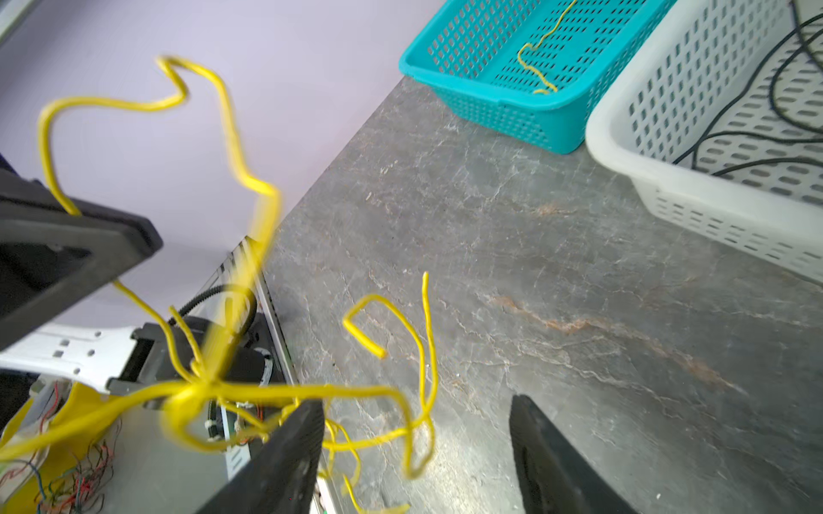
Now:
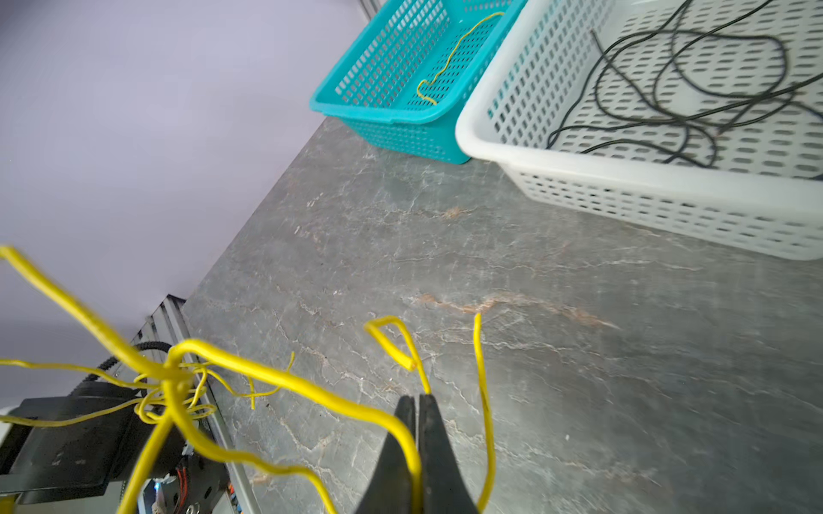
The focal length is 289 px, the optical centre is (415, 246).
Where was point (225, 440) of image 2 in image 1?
[294, 383]
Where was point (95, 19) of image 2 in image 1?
out of view
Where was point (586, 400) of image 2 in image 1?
[689, 464]
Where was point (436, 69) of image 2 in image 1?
[543, 29]
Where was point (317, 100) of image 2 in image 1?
[408, 62]
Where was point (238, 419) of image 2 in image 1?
[307, 369]
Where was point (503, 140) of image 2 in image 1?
[637, 143]
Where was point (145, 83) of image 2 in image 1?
[239, 29]
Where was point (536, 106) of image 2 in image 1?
[686, 100]
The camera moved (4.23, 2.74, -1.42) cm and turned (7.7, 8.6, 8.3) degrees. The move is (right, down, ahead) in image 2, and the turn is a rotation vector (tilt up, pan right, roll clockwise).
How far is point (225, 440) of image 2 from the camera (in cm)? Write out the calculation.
Match in image 1: (294, 383)
Lens distortion: small, but non-square pixels can throw off triangulation
Estimated depth: about 33.8 cm
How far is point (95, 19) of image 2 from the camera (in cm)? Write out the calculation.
Match in image 1: out of view, so can't triangulate
Estimated depth: about 40.0 cm
